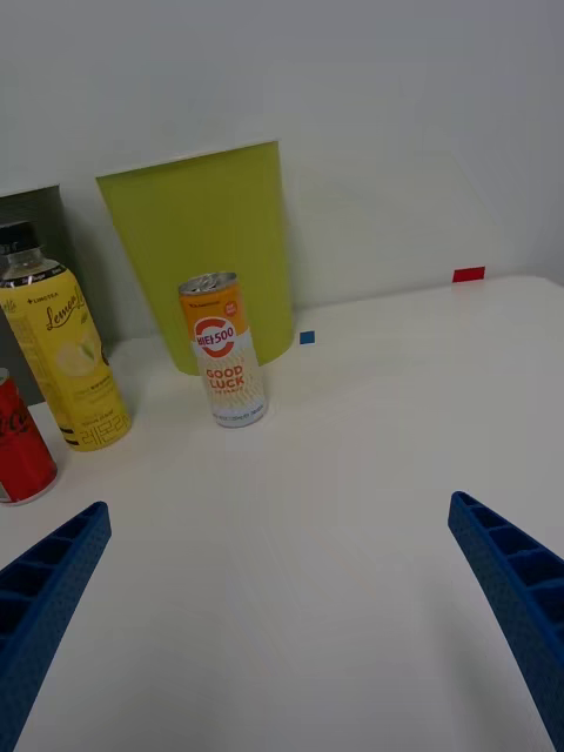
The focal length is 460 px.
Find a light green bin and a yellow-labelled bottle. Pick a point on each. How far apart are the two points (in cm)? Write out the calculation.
Light green bin: at (206, 241), depth ~ 45.2 cm
Yellow-labelled bottle: at (60, 358), depth ~ 39.2 cm
Offset in the image plane ~ 16.5 cm
Depth offset = 45.2 - 39.2 = 6.0 cm
Distance = sqrt(offset in the image plane**2 + depth offset**2) = sqrt(16.5**2 + 6.0**2) = 17.6 cm
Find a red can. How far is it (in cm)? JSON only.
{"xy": [18, 441], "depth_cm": 36.4}
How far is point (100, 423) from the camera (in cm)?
42.9
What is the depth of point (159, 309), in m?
0.52
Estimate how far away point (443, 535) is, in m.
0.28
